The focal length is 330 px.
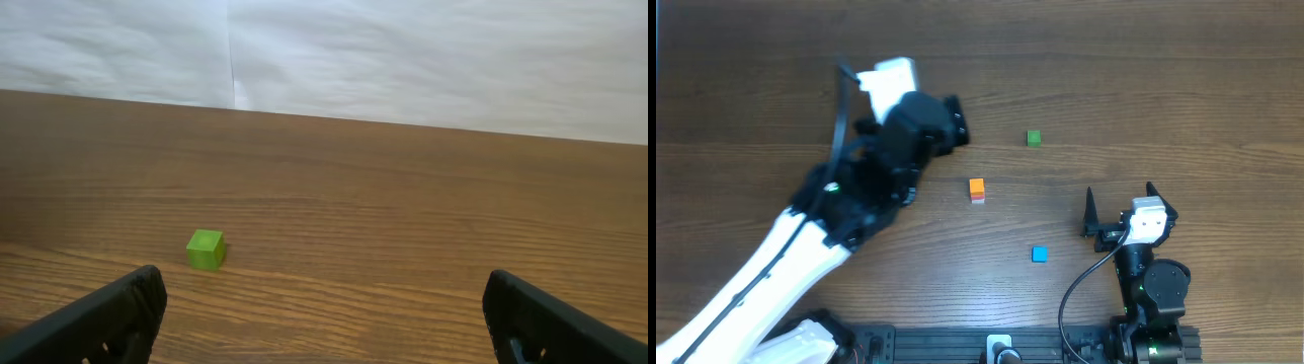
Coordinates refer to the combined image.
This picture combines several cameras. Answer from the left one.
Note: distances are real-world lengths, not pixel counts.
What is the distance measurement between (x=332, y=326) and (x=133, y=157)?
0.381m

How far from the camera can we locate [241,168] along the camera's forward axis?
468mm

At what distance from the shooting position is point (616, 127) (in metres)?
0.591

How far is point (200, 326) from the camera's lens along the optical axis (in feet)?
0.868

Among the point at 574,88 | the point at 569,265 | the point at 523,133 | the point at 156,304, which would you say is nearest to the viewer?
the point at 156,304

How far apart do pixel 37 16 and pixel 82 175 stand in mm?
373

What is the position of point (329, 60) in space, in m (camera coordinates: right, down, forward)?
(0.010, -0.217, 0.576)

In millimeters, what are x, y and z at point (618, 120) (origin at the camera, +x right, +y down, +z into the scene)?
(523, -117, 583)

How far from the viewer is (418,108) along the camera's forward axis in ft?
1.997

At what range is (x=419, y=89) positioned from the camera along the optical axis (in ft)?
1.930

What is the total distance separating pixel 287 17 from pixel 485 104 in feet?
1.232

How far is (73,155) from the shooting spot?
0.474 metres

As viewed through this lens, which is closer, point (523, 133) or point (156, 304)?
point (156, 304)

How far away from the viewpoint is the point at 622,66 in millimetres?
535

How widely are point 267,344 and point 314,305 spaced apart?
0.051m

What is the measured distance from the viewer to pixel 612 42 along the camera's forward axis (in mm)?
517
